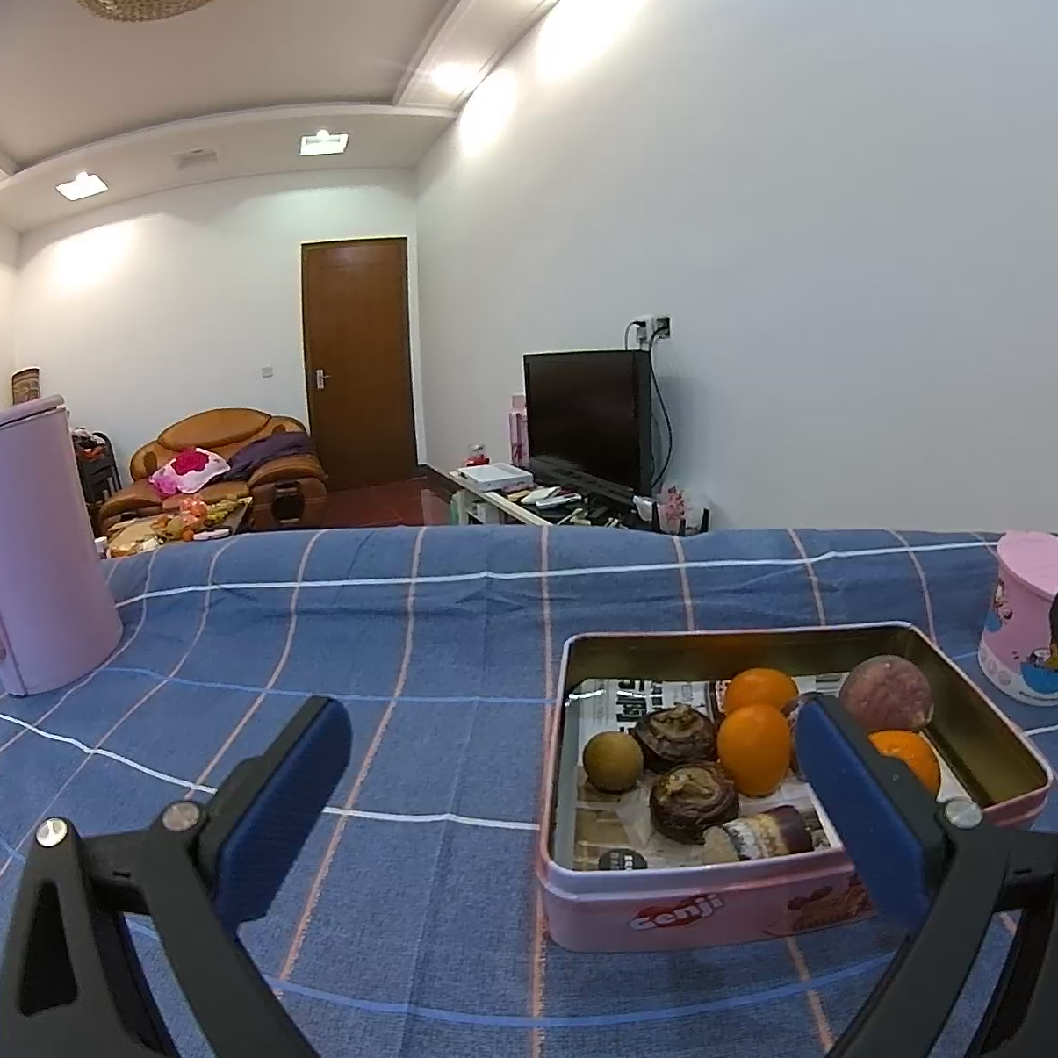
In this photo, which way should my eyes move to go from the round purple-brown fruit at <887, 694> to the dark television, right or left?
left

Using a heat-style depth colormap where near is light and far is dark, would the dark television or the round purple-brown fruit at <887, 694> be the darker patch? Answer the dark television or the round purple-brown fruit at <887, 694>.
the dark television

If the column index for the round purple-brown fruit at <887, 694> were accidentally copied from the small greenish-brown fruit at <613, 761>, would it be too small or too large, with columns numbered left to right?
too small

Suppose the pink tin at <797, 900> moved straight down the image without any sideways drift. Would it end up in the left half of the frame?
no

